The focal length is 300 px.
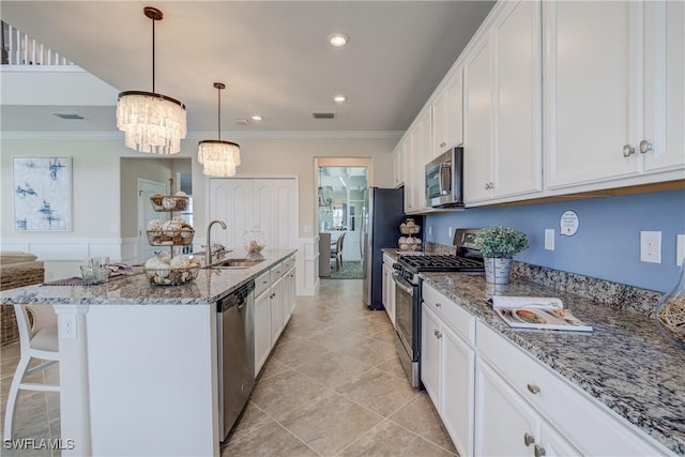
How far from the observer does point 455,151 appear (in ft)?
7.47

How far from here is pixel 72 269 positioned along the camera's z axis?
5348mm

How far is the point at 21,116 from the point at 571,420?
22.0ft

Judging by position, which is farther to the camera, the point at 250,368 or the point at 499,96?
the point at 250,368

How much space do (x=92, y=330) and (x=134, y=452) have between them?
0.66m

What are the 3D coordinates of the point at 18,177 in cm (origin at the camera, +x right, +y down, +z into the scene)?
(-556, -88, 523)

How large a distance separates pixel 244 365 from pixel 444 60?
10.3 feet

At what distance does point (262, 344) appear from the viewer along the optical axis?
2.56 meters

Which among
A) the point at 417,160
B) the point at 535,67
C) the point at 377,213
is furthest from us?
the point at 377,213

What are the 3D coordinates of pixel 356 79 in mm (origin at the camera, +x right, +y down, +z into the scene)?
(156, -1611, 3301)

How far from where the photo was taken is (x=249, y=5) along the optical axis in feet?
7.15

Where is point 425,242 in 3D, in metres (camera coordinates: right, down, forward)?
(1.17, 0.20, 4.31)

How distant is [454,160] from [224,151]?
2.46 meters

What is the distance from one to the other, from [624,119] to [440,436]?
1861mm

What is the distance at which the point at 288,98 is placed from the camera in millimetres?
3826

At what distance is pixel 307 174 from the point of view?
535 centimetres

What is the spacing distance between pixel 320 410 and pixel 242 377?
0.59 metres

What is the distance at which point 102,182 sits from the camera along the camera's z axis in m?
5.35

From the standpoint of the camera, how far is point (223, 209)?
17.7ft

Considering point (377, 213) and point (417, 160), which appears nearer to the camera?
point (417, 160)

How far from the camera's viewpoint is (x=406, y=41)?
260 centimetres

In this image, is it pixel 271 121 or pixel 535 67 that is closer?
pixel 535 67

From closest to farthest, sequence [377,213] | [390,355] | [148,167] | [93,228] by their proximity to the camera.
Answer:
[390,355]
[377,213]
[93,228]
[148,167]
